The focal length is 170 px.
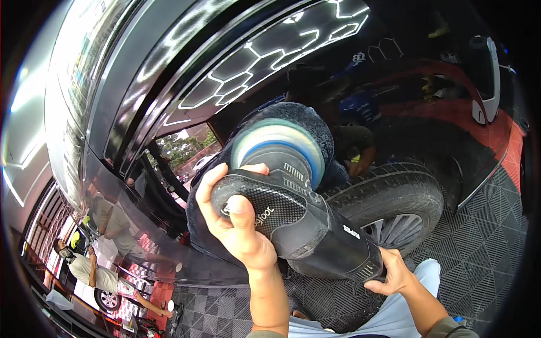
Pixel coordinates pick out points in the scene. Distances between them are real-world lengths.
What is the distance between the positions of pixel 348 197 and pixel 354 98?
1.017ft

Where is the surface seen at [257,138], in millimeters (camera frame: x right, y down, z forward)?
(-16, -49, 228)

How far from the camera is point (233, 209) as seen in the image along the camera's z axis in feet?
0.437

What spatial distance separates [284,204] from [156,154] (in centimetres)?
129.7

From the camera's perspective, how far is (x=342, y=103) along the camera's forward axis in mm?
464

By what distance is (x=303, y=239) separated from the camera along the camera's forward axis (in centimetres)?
15.7

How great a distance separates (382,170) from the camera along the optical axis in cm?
38.7

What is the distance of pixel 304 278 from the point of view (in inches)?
36.60

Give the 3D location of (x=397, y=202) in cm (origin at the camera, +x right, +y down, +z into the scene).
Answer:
(32.6, 6.8, 35.0)

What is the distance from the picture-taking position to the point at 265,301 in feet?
0.702

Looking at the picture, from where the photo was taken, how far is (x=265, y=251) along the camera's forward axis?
16.1 centimetres

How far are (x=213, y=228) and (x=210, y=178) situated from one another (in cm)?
5.5

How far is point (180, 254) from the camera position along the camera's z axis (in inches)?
71.52

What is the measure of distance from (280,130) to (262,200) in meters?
0.112

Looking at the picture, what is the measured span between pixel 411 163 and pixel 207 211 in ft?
1.766

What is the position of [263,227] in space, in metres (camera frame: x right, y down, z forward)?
(-0.006, 0.052, 0.168)

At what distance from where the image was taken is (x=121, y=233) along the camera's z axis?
4.082 feet
